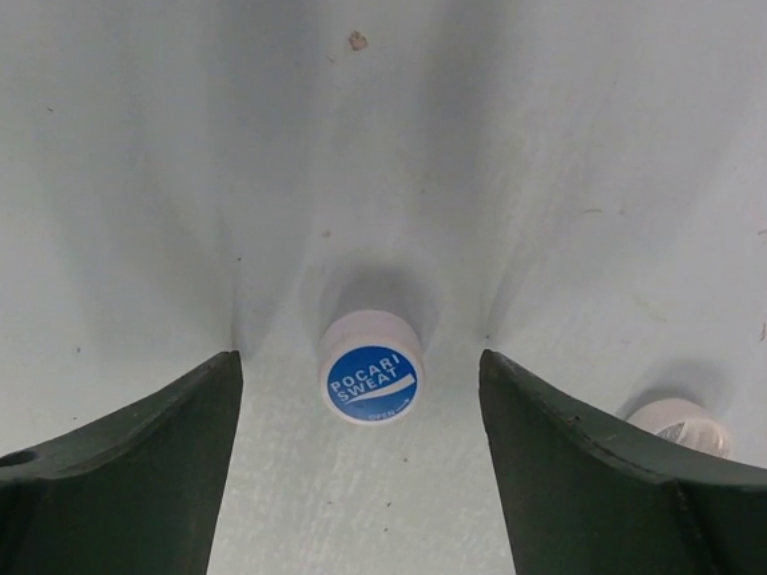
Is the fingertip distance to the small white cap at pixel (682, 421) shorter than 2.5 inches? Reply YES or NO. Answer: NO
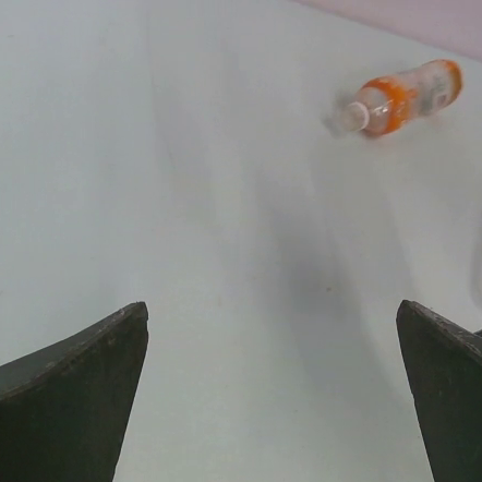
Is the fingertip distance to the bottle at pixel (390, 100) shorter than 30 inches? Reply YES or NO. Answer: YES
